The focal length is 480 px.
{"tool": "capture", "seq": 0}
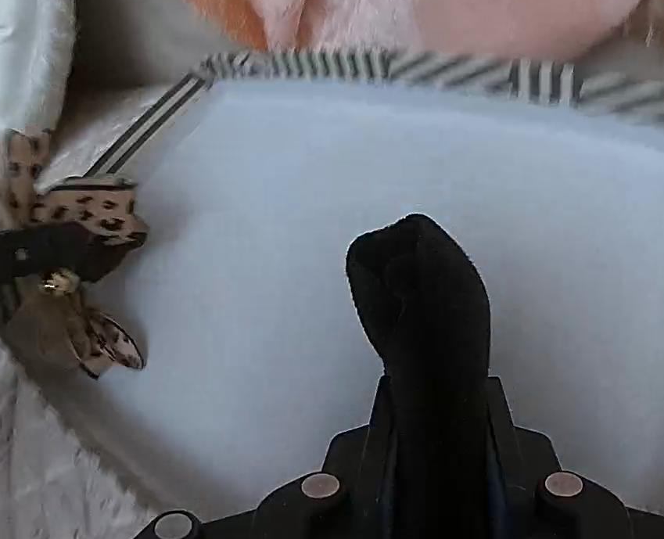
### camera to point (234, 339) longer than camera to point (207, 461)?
Yes

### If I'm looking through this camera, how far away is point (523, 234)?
Close to 178 millimeters.

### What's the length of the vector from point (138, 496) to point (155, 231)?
I get 145 millimeters.

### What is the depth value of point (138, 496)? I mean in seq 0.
The camera is 168 millimeters from point (138, 496).

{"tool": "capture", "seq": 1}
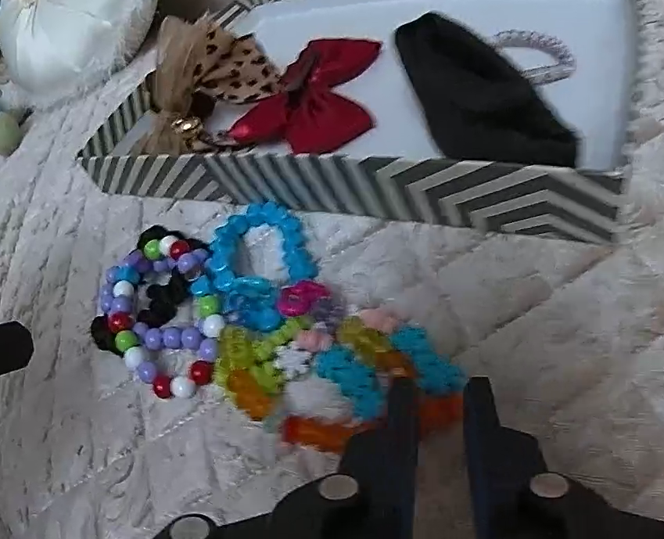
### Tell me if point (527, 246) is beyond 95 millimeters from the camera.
Yes

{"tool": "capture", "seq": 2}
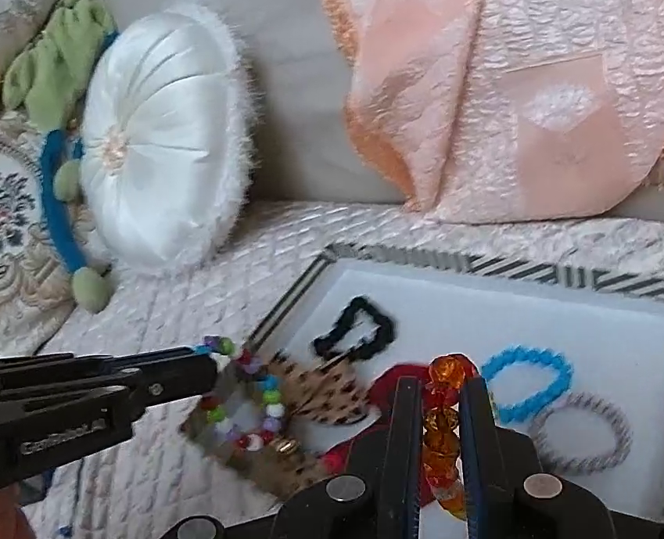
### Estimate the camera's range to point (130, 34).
583 millimeters from the camera.

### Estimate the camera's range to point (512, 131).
Approximately 384 millimeters.

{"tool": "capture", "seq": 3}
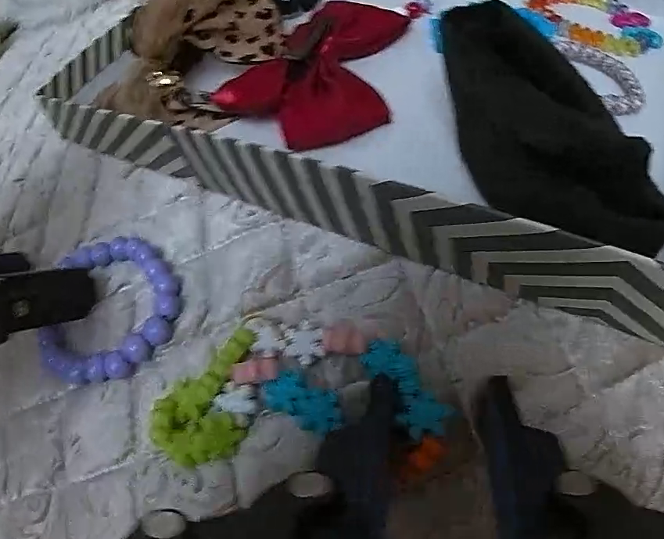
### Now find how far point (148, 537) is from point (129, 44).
roughly 299 millimeters

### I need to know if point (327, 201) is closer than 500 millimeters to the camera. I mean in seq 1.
Yes

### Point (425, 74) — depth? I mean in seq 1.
180 millimeters or so.

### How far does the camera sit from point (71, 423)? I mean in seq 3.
About 144 millimeters.

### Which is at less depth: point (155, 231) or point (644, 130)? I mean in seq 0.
That's point (644, 130).

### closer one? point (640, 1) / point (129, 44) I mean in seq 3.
Looks like point (640, 1).

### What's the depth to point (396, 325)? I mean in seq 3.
Approximately 140 millimeters.

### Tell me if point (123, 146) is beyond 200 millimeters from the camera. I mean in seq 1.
Yes

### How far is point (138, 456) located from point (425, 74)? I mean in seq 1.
Close to 191 millimeters.

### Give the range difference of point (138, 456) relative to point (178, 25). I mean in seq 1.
Estimated -75 millimeters.

